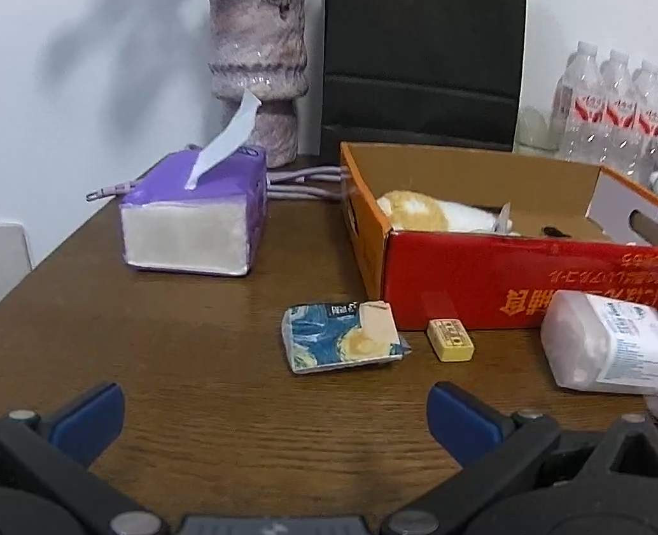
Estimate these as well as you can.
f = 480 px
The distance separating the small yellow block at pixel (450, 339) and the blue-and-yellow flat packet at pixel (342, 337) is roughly seventy-one millimetres.
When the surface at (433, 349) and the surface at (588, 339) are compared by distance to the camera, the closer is the surface at (588, 339).
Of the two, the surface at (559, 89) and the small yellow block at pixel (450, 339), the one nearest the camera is the small yellow block at pixel (450, 339).
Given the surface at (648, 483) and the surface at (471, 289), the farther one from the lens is the surface at (471, 289).
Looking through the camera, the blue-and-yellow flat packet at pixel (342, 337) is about two hundred seventy-nine millimetres away.
